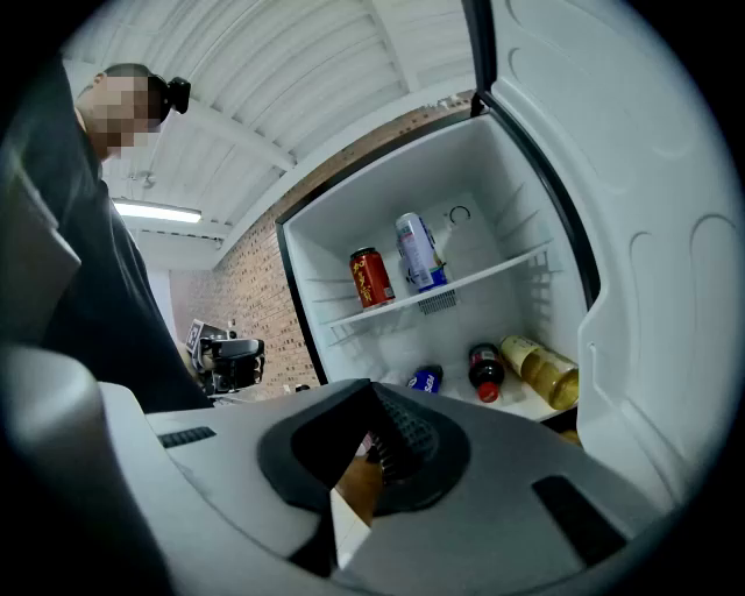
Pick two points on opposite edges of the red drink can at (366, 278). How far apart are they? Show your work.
Actual size ≈ 7.0 cm
Edge pixels: (354, 282), (385, 272)
Size in the image = √((385 − 354)² + (282 − 272)²) = 33 px
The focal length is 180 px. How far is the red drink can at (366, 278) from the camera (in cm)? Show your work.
Depth = focal length × actual size / size in the image = 180 × 7.0 / 33 = 38.2 cm
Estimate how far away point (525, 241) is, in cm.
26.5
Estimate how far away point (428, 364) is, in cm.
45.2
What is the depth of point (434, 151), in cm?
24.4
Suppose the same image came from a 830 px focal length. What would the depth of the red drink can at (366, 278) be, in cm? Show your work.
Depth = focal length × actual size / size in the image = 830 × 7.0 / 33 = 176.1 cm
